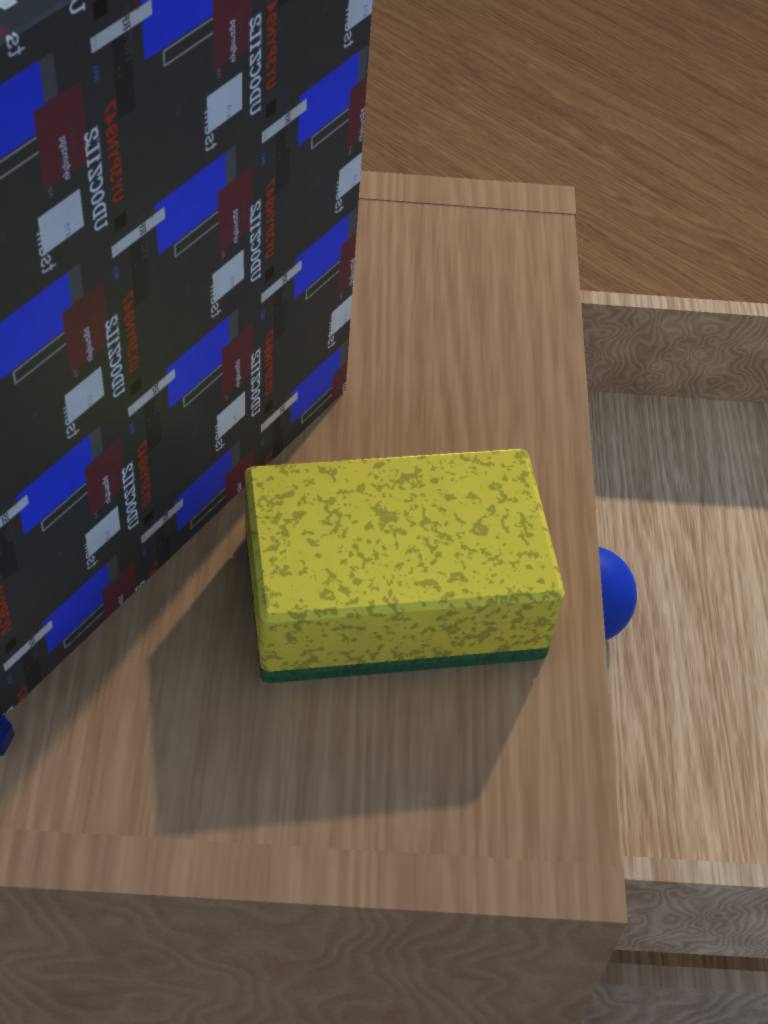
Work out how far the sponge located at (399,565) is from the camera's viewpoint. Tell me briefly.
Looks like 457 millimeters.
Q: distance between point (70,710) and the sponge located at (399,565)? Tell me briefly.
Just about 112 millimeters.
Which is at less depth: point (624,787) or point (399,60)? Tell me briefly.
Pretty sure it's point (624,787).
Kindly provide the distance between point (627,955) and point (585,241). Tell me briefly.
I get 2258 millimeters.
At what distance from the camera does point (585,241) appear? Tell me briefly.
That's 2742 millimeters.
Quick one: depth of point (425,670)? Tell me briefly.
The depth is 478 millimeters.
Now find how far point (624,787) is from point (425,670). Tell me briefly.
Roughly 120 millimeters.
